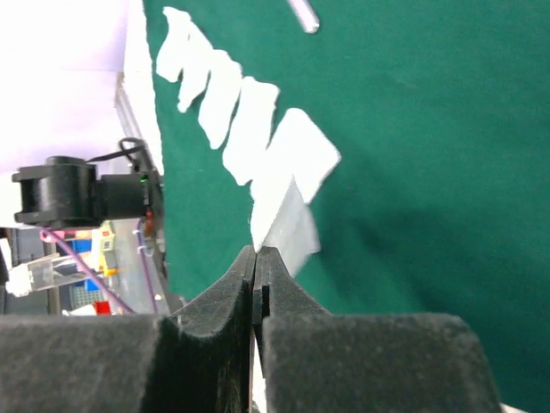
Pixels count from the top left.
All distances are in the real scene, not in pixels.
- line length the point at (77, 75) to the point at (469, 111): 66.9 cm
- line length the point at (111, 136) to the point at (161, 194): 34.6 cm
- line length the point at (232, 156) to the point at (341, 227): 12.5 cm
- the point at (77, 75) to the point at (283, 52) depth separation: 39.2 cm
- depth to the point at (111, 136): 71.8 cm
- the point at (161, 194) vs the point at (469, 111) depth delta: 33.0 cm
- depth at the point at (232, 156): 27.7 cm
